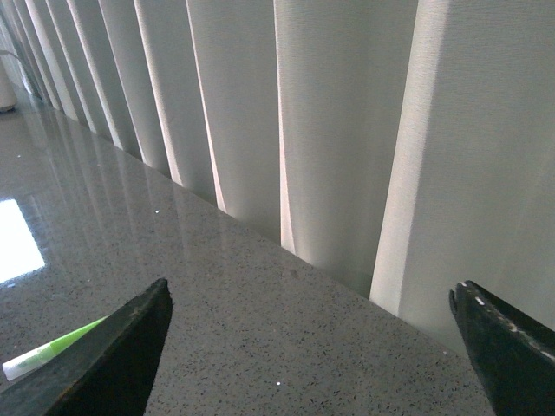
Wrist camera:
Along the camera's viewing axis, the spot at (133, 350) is 7.9 centimetres out.
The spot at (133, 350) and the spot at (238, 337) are 27.7 centimetres apart.
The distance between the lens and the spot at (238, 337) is 34.1 centimetres.
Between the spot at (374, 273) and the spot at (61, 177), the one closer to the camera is the spot at (374, 273).
